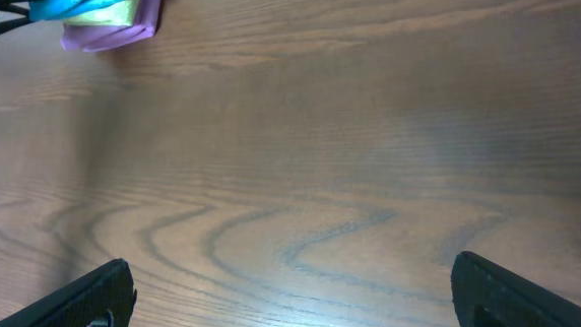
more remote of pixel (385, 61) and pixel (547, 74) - Pixel (385, 61).
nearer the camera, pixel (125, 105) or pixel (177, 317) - Pixel (177, 317).
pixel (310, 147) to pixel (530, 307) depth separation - 27.1 cm.
